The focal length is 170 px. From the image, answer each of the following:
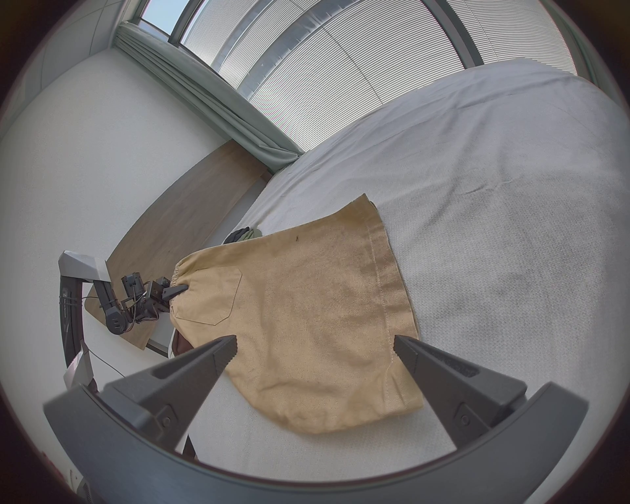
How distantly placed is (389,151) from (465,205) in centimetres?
24.1

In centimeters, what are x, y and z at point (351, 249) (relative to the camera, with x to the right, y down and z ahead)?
(4.6, -0.4, 20.6)

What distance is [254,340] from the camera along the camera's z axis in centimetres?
20.8

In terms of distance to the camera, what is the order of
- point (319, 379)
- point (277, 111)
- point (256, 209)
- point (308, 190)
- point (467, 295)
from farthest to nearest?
point (277, 111) > point (256, 209) > point (308, 190) > point (319, 379) > point (467, 295)

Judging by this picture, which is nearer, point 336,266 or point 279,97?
point 336,266

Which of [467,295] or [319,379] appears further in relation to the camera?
[319,379]

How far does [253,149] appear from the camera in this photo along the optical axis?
43.29 inches

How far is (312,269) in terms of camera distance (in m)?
0.230

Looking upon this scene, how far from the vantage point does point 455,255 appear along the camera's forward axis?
0.391 ft

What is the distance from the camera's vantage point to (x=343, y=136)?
702mm

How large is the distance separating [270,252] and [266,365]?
17.8cm

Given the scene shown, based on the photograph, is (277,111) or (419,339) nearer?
(419,339)

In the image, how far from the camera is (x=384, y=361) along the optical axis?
111mm

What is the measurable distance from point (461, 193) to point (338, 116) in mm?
1154

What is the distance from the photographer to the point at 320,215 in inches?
13.15

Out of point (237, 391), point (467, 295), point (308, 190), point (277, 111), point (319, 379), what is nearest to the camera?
point (467, 295)

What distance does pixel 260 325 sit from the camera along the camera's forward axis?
222 mm

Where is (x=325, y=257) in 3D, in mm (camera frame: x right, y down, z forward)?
(16, 6, 228)

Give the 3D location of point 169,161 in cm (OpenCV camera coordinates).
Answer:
(-93.0, -58.9, 80.6)

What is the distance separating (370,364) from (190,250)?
1018mm

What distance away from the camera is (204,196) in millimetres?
933

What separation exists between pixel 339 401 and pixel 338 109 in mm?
1318

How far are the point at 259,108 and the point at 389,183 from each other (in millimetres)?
1263
